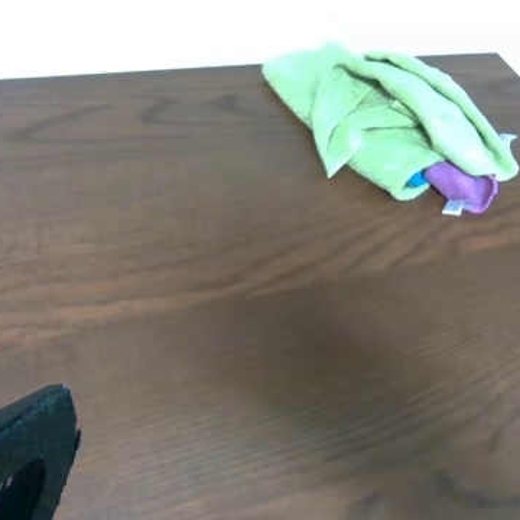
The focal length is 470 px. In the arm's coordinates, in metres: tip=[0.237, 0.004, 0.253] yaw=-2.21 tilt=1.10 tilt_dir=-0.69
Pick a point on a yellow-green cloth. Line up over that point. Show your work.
Yellow-green cloth: pixel (387, 113)
Going straight down, the gripper lands: below the picture
Gap right in the picture: about 0.110 m
Gap up in the picture: about 0.396 m
Picture right, in the arm's axes = (cos(yaw), sin(yaw)) = (cos(-2.21), sin(-2.21)) = (-0.597, -0.803)
Picture up, in the arm's axes = (-sin(yaw), cos(yaw)) = (0.803, -0.597)
Move = gap right * picture right + gap up * picture up = 0.110 * (-0.597, -0.803) + 0.396 * (0.803, -0.597) = (0.252, -0.325) m
Goal = tip + move = (0.237, 0.004) + (0.252, -0.325) = (0.489, -0.321) m
Length of the move = sqrt(0.252^2 + (-0.325)^2) = 0.411 m
Already lined up (within 0.02 m)? 0.411 >= 0.02, so no
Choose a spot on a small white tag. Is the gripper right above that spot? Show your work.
Small white tag: pixel (452, 208)
Going straight down, the gripper lands: below the picture
Gap right in the picture: about 0.186 m
Gap up in the picture: about 0.319 m
Picture right, in the arm's axes = (cos(yaw), sin(yaw)) = (cos(-2.21), sin(-2.21)) = (-0.597, -0.803)
Picture up, in the arm's axes = (-sin(yaw), cos(yaw)) = (0.803, -0.597)
Move = gap right * picture right + gap up * picture up = 0.186 * (-0.597, -0.803) + 0.319 * (0.803, -0.597) = (0.145, -0.340) m
Goal = tip + move = (0.237, 0.004) + (0.145, -0.340) = (0.382, -0.336) m
Length of the move = sqrt(0.145^2 + (-0.340)^2) = 0.370 m
Lined up (within 0.02 m)? 0.370 >= 0.02, so no
